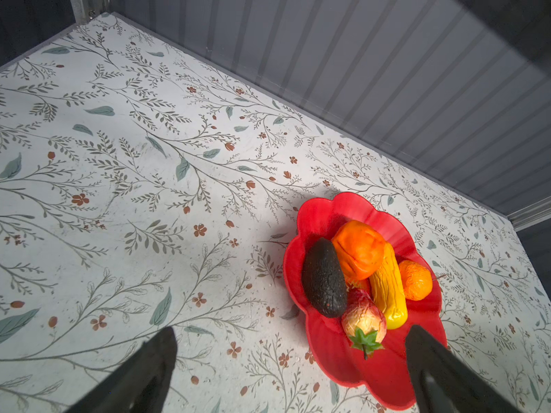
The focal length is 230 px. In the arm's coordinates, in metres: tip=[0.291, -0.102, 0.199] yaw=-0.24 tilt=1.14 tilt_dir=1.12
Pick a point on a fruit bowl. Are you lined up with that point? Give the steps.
Fruit bowl: pixel (381, 372)
Going straight down, the gripper lands at: (212, 369)
Error right in the image ≈ 0.188 m
Error up in the image ≈ -0.002 m
Image right, in the arm's axes = (cos(yaw), sin(yaw)) = (cos(-0.24), sin(-0.24)) = (0.971, -0.238)
Image up, in the arm's axes = (-sin(yaw), cos(yaw)) = (0.238, 0.971)
Move = error right × image right + error up × image up = 0.188 × (0.971, -0.238) + (-0.002) × (0.238, 0.971) = (0.182, -0.047) m
New position = tip + move = (0.291, -0.102) + (0.182, -0.047) = (0.473, -0.149) m
Length of the move = √(0.182² + (-0.047)²) = 0.188 m
Lined up (within 0.02 m)? 0.188 ≥ 0.02, so no
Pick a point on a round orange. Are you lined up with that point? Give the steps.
Round orange: pixel (415, 274)
Going straight down, the gripper lands at: (212, 369)
Error right in the image ≈ 0.253 m
Error up in the image ≈ 0.105 m
Image right, in the arm's axes = (cos(yaw), sin(yaw)) = (cos(-0.24), sin(-0.24)) = (0.971, -0.238)
Image up, in the arm's axes = (-sin(yaw), cos(yaw)) = (0.238, 0.971)
Move = error right × image right + error up × image up = 0.253 × (0.971, -0.238) + 0.105 × (0.238, 0.971) = (0.271, 0.042) m
New position = tip + move = (0.291, -0.102) + (0.271, 0.042) = (0.562, -0.060) m
Length of the move = √(0.271² + 0.042²) = 0.274 m
Lined up (within 0.02 m)? 0.274 ≥ 0.02, so no
